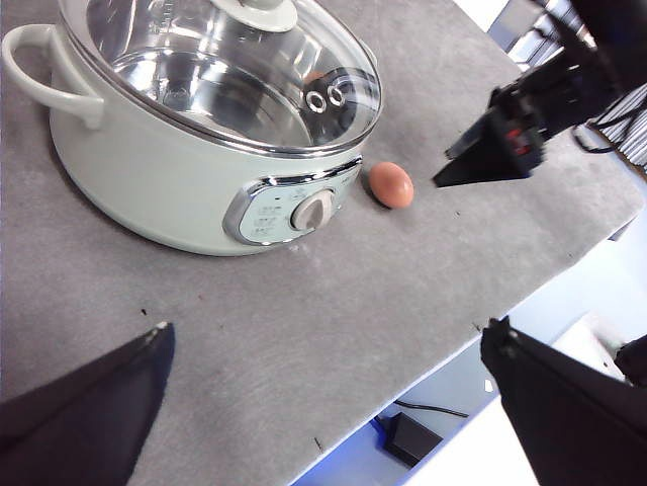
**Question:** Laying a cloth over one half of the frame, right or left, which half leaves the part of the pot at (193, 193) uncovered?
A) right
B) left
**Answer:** A

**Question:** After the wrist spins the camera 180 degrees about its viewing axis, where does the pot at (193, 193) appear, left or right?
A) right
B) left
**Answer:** A

